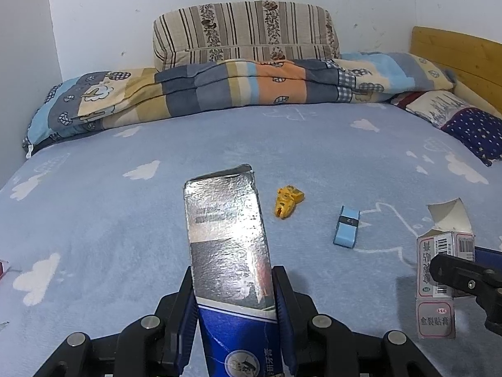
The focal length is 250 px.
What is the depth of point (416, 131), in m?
0.58
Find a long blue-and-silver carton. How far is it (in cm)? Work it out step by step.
Position in the image: (227, 247)
Edges: (195, 293), (272, 283)
Apparent size = sqrt((272 - 195)^2 + (293 - 283)^2) = 78 px
Physical size ≈ 3.2 cm
Depth = focal length * physical size / apparent size = 250 * 3.2 / 78 = 10.3 cm
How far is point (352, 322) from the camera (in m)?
0.20
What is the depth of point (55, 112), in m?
0.68
